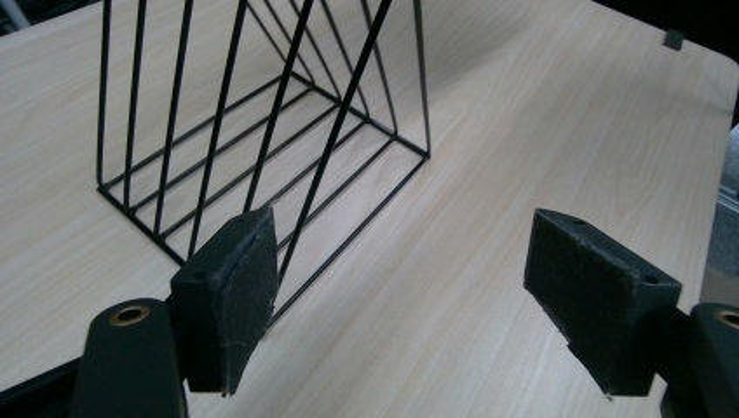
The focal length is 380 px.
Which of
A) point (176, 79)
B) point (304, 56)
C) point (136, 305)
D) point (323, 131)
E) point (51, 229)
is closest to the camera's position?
point (136, 305)

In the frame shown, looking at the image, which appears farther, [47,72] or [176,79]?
[47,72]

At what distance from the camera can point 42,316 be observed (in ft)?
0.717

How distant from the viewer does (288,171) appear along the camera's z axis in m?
0.298

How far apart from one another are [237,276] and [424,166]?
0.258m

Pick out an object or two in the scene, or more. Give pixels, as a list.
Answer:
- rack [262, 138]

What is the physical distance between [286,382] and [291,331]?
1.13 inches

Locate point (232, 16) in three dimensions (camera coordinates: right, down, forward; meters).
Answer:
(-0.148, -0.209, 0.407)

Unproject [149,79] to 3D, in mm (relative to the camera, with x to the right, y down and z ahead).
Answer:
(-199, -117, 338)

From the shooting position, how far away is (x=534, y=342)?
244mm

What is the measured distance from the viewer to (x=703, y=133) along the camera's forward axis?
0.387 metres

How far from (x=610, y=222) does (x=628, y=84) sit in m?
0.211

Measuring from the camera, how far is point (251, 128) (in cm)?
31.6

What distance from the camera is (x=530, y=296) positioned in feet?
0.858

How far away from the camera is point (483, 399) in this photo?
0.726ft

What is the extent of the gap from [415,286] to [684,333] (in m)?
0.196

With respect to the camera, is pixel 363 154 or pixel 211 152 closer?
pixel 211 152

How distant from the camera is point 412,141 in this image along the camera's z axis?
0.331 meters
